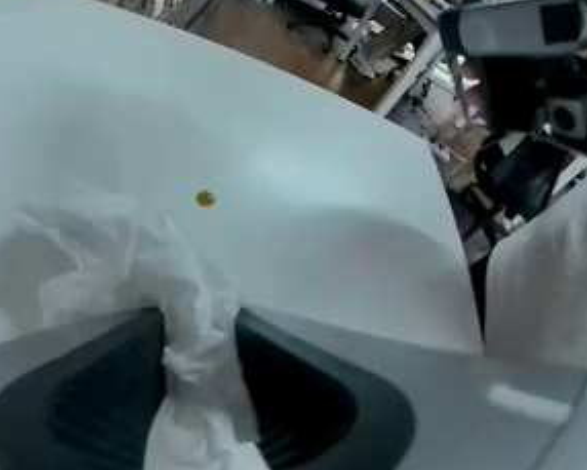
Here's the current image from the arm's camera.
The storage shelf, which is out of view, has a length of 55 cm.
Question: Give me the range from the camera to the surface at 206,91.
Answer: 0.194 meters

Question: The surface at 241,237 vs the surface at 245,335: is the first one nearer the camera? Yes or no?
Answer: No

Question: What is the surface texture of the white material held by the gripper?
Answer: Crumpled and wrinkled

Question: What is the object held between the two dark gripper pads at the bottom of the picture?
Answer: It is a crumpled white tissue.

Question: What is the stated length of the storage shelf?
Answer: 55 cm

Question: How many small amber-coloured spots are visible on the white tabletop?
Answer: There is one small amber-coloured spot on the tabletop.

Question: Of the crumpled tissue @ 111,253 and the surface at 237,29, is the latter farther from the camera? Yes or no?
Answer: Yes

